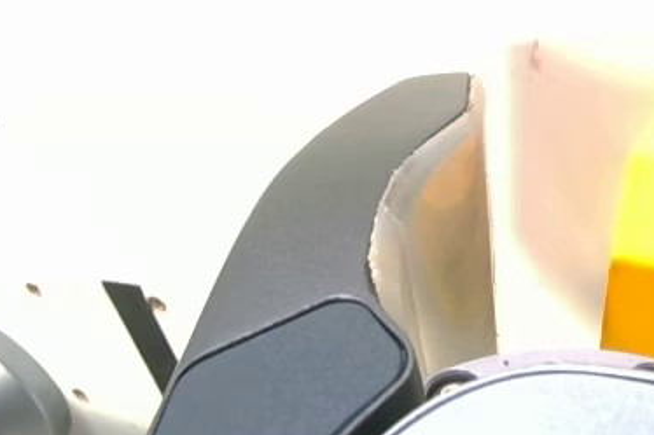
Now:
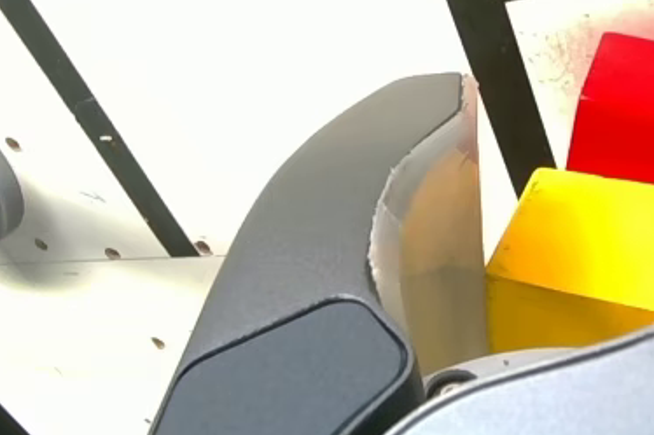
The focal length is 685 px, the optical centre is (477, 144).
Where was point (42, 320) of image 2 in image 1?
out of view
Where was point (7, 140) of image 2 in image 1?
[75, 391]
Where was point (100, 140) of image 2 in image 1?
hidden
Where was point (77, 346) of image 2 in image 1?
out of view
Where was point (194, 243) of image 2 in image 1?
out of view
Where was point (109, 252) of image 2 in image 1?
out of view
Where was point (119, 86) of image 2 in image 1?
hidden
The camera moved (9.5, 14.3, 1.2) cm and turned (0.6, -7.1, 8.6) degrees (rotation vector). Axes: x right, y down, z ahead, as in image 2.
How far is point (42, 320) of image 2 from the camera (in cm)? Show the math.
In image 1: out of view, so can't triangulate
Estimated depth ≈ 41.1 cm
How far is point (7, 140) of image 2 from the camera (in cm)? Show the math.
In image 1: (75, 391)
Lens distortion: small
With the camera's turn undone = (75, 391) rotated by (-0.6, 7.1, -8.6) degrees = (219, 433)
Disparity in y = 433 - 140 = 293 px
Pixels from centre = 433 - 144 = 289 px
Depth = (focal length * move down - pixels from centre * move ahead) / disparity = (685 * 14.3 - 289 * 1.2) / 293 = (9795.5 - 346.8) / 293 = 9448.7 / 293 = 32.2 cm
